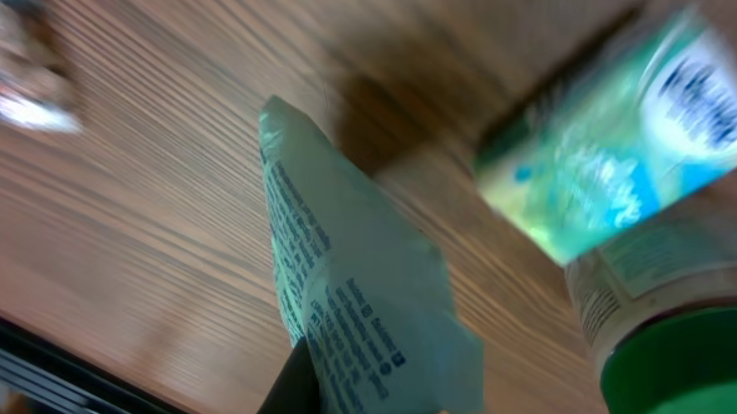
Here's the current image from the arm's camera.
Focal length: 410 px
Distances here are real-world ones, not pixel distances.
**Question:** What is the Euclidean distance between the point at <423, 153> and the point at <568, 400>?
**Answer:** Approx. 181 mm.

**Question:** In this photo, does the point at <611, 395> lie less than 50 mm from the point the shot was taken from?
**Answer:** No.

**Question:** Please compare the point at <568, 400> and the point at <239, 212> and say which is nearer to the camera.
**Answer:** The point at <239, 212>.

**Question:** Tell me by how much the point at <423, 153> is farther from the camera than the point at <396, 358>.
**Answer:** Approx. 99 mm.

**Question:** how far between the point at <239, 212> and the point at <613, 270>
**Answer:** Approx. 160 mm.

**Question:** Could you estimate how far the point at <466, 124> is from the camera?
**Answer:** Approx. 154 mm.

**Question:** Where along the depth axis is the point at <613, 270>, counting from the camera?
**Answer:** Approx. 138 mm.

